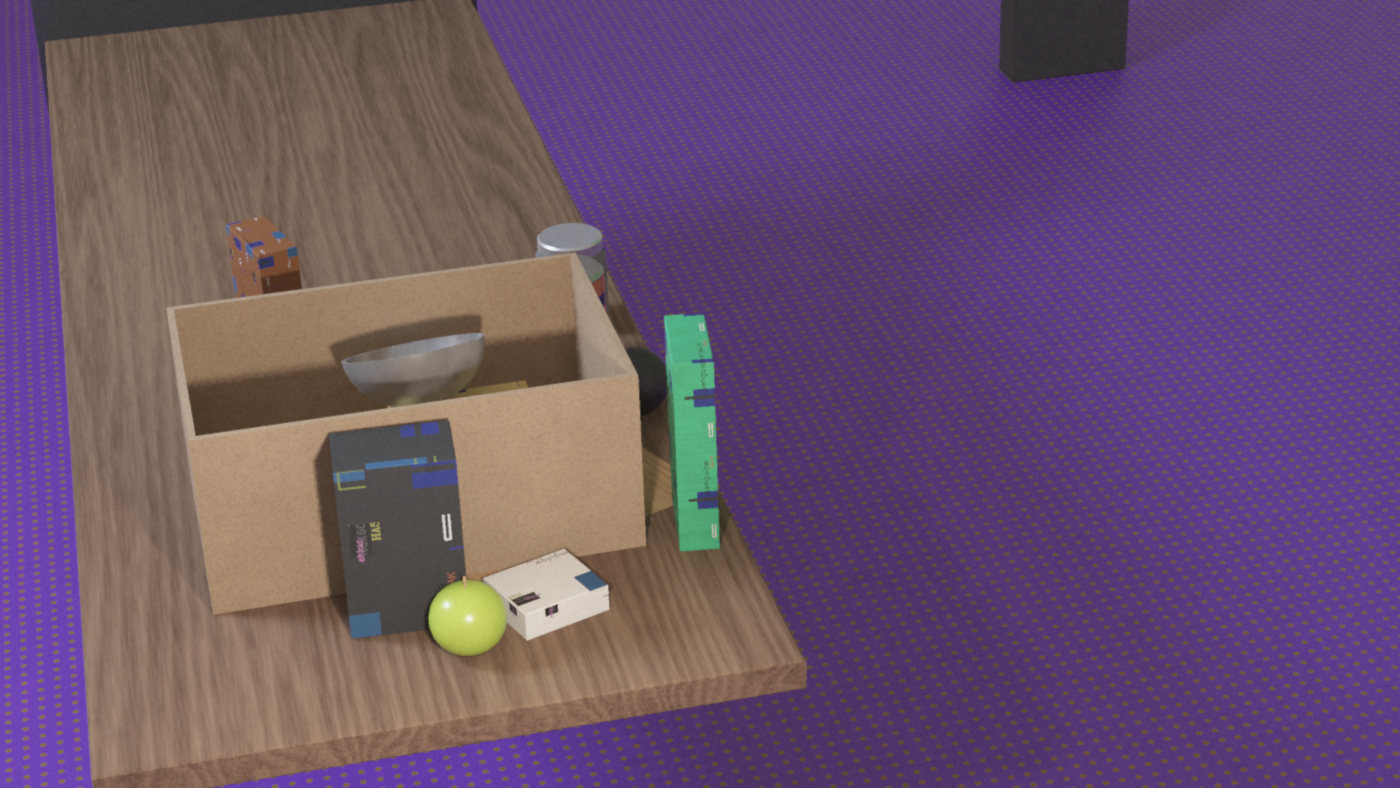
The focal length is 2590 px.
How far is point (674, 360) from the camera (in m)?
2.20
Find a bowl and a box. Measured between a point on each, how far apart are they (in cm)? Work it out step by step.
Bowl: at (417, 370), depth ~ 228.1 cm
Box: at (397, 523), depth ~ 212.7 cm
Gap in the image plane ~ 12.7 cm
Depth gap = 228.1 - 212.7 = 15.4 cm
Total distance = sqrt(gap in the image plane**2 + depth gap**2) = sqrt(12.7**2 + 15.4**2) = 20.0 cm
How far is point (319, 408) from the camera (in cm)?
243.2
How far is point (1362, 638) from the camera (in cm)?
340.6
